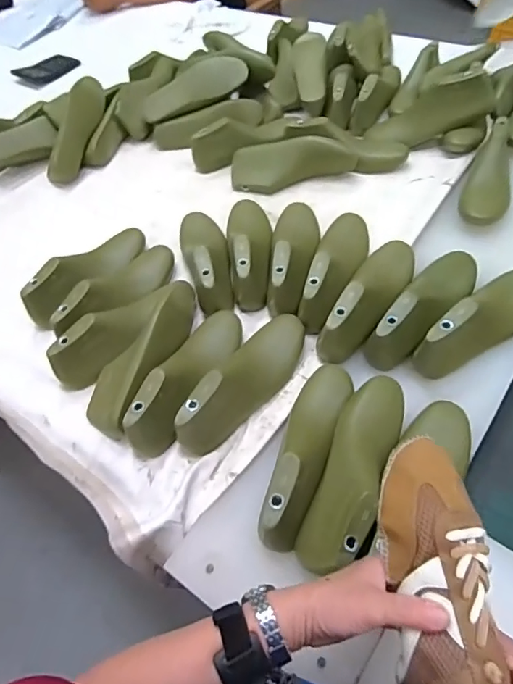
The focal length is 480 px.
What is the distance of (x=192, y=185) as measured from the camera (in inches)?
40.70

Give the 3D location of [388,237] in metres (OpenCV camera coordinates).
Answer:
(0.233, -0.184, 0.844)

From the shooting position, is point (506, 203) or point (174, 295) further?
point (506, 203)

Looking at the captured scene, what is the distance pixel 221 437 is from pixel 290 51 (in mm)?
944

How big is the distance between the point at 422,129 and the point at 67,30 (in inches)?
51.52

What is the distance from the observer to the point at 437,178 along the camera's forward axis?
92.9cm

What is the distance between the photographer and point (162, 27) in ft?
4.925

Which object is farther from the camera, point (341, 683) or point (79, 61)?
point (79, 61)

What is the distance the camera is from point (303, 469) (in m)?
0.544

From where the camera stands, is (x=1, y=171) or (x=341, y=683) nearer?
(x=341, y=683)

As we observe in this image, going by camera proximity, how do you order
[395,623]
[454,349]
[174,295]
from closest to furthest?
[395,623]
[454,349]
[174,295]

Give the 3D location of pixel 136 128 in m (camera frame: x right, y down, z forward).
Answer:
(-0.284, -0.506, 1.137)

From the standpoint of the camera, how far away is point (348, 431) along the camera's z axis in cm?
58.7

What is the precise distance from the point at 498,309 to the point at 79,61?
1418 millimetres

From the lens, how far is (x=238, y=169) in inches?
38.86

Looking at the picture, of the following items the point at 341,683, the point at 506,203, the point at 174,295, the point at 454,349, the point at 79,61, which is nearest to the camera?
the point at 341,683

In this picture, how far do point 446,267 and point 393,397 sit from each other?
0.266 metres

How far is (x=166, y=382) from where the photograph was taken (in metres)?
0.639

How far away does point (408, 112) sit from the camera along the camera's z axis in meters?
0.987

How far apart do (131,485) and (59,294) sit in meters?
0.365

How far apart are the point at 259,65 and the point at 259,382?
0.766 metres

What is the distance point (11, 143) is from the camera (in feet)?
3.607

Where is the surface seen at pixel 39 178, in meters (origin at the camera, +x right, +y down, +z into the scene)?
(-0.507, -0.382, 1.120)
